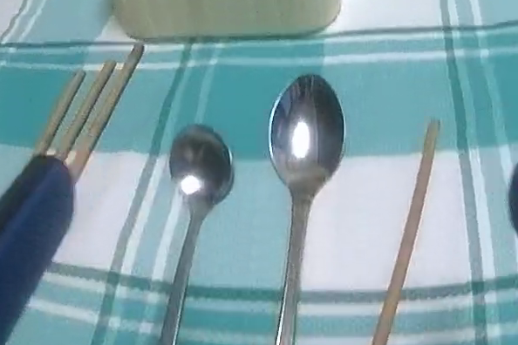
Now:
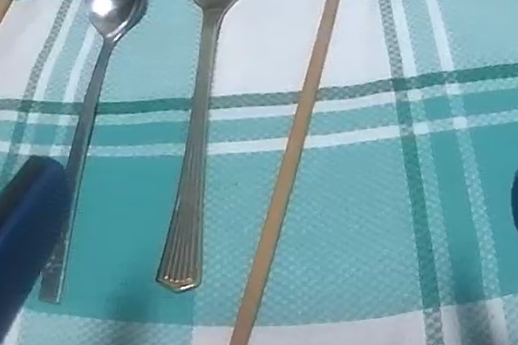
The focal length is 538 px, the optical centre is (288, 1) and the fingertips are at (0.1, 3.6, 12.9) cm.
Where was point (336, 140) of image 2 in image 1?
[416, 341]
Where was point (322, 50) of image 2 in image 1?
[407, 248]
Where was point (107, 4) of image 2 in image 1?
[195, 183]
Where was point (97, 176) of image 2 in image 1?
out of view
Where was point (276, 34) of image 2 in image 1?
[363, 228]
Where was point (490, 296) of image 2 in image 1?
out of view
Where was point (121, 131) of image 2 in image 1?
[211, 317]
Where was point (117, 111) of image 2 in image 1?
[206, 295]
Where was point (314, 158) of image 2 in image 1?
out of view
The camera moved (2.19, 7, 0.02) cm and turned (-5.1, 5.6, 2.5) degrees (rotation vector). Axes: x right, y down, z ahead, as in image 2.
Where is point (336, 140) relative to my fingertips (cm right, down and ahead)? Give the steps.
In image 1: (416, 341)
Lens distortion: too large to triangulate
Depth by eye: about 20.5 cm
Right of the camera: about 1.9 cm
Down from the camera: about 5.5 cm
From the fingertips = (right, down, depth) - fingertips = (1.9, 5.5, 20.5) - (0.1, 3.6, 12.9) = (1.8, 1.9, 7.6) cm
Between the fingers? no
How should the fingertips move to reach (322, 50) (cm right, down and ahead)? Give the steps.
In image 1: (407, 248)
Lens distortion: too large to triangulate
Depth by eye: about 23.9 cm
Right of the camera = (x - centre x) * depth / focal length = (322 - 288) * 23.9 / 538 = 1.5 cm
Down from the camera = (y - centre y) * depth / focal length = (50 - 1) * 23.9 / 538 = 2.2 cm
From the fingertips = (right, down, depth) - fingertips = (1.5, 2.2, 23.9) - (0.1, 3.6, 12.9) = (1.4, -1.4, 11.0) cm
Between the fingers? no
